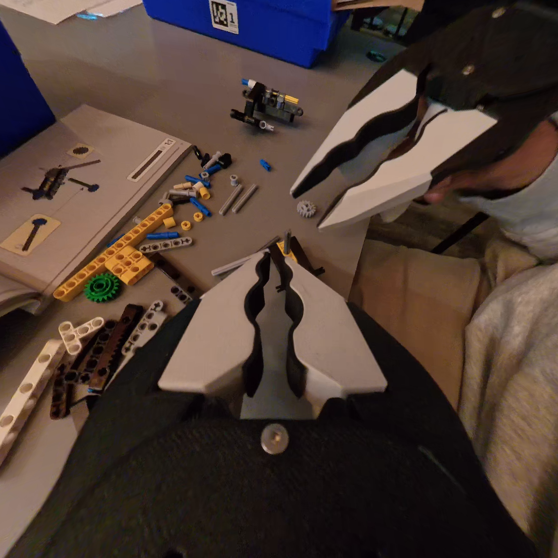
Q1. Say the depth of point (223, 201).
(1) 13.8 cm (2) 8.8 cm (3) 21.7 cm
A1. 3

Q2. Is point (36, 482) nearer to the camera than point (230, 402), or the other way round?
(1) point (230, 402) (2) point (36, 482)
A2. 1

Q3. What is the depth value of point (149, 289)?
(1) 17.2 cm (2) 9.0 cm (3) 4.7 cm (4) 33.1 cm
A3. 1

Q4. Estimate the camera's range to point (205, 205).
(1) 21.2 cm (2) 14.9 cm
A4. 1

